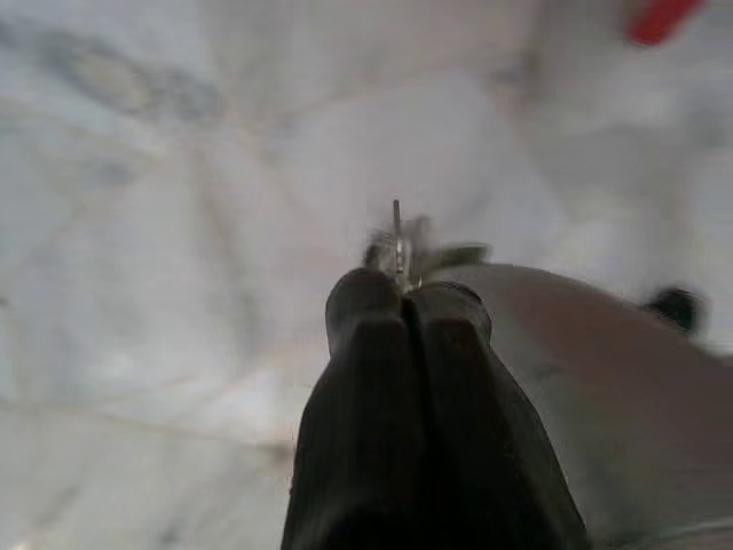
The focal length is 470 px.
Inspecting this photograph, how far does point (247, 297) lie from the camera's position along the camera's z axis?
0.637m

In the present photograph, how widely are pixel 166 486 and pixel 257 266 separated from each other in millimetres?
346

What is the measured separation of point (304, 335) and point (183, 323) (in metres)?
0.169

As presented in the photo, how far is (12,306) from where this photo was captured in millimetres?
663

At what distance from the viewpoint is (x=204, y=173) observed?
62.8cm

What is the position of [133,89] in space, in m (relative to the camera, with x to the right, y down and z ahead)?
(-0.323, -0.247, 0.625)

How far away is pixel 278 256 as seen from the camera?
0.632m

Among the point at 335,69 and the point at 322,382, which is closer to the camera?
the point at 322,382

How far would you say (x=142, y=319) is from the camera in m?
0.645

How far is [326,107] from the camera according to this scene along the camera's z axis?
61.5cm

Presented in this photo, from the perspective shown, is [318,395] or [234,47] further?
[234,47]

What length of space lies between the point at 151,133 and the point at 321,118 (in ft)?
0.763

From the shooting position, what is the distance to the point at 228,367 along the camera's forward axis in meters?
0.644

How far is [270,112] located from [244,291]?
243 mm

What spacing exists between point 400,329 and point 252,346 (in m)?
0.601

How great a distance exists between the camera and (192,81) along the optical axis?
24.39 inches

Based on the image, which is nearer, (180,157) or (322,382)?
(322,382)

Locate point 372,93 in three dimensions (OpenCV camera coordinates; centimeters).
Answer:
(0.1, -23.6, 61.3)

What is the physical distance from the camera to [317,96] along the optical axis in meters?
0.615

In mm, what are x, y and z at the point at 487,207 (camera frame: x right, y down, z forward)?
(154, -86, 621)

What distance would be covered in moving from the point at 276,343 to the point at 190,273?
152 millimetres
